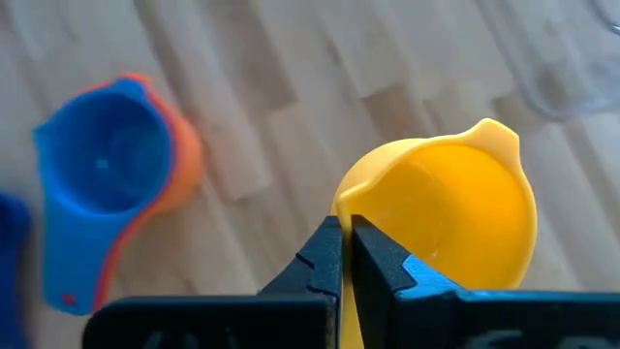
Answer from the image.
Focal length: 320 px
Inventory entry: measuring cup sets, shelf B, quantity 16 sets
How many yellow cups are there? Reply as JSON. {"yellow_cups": 1}
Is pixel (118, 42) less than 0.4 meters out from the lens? Yes
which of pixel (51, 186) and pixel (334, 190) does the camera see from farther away Pixel (334, 190)
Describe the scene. A dark gripper holds a yellow measuring cup above a wood-patterned surface. To the left, a blue cup sits inside an orange one, with another blue object at the edge. Part of a clear container shows at the upper right.
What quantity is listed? The listed quantity is 16 sets.
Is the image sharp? No, it's somewhat blurry.
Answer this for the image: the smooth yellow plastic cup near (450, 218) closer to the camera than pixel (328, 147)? Yes
